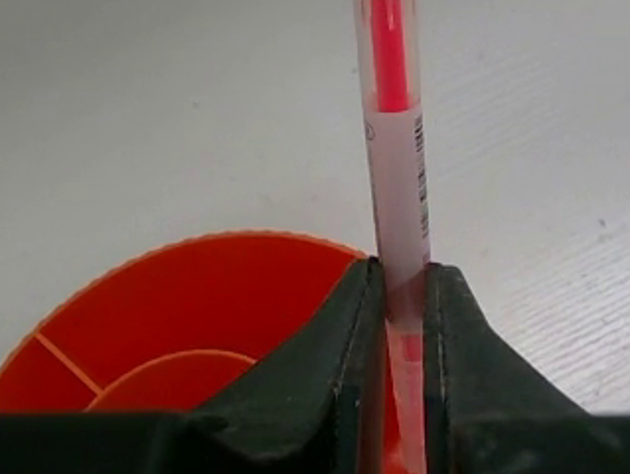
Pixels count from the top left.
Prompt: Depth reading at point 257,194? Roughly is fine.
Response: 35 cm

Prompt: camera to point 401,251 distance pls
Roughly is fine.
Response: 14 cm

Prompt: Range to point 139,79? Roughly is fine.
Response: 39 cm

Prompt: farther from camera: point 10,36 or point 569,115?
Response: point 10,36

Prompt: Distance of point 534,285 from the lens? Roughly is fine.
Response: 30 cm

